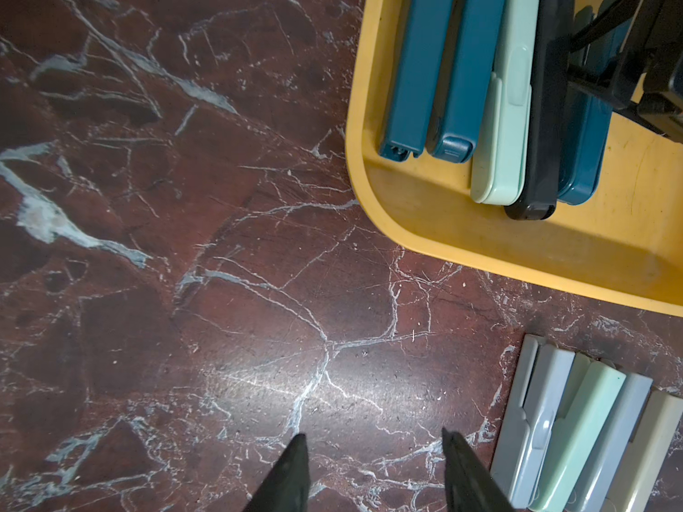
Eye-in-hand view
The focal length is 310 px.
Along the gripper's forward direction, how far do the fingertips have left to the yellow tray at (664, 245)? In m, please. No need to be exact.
That'd be 0.22 m.

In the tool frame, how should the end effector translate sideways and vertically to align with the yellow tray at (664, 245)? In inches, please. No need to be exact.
Shift 11 in to the right and 1 in down.

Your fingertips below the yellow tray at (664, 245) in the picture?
Yes.

